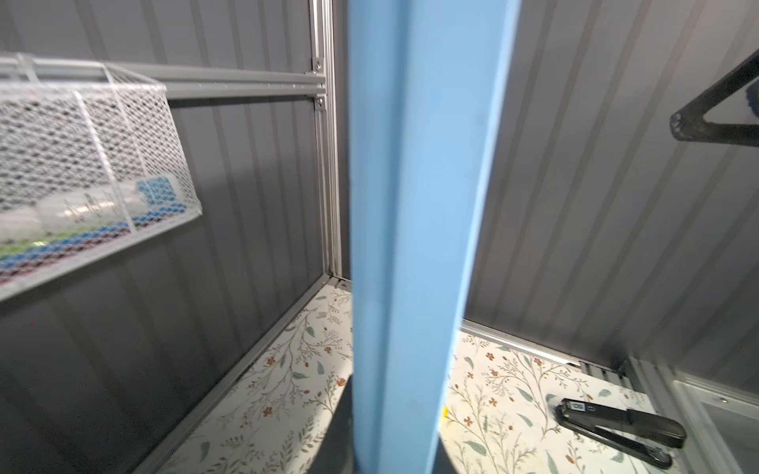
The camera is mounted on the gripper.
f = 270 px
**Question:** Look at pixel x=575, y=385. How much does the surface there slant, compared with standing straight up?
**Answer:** 90 deg

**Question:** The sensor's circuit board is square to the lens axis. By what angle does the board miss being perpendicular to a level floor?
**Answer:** 29 deg

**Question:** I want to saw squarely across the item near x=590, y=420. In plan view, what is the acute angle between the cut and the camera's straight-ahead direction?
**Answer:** 25 deg

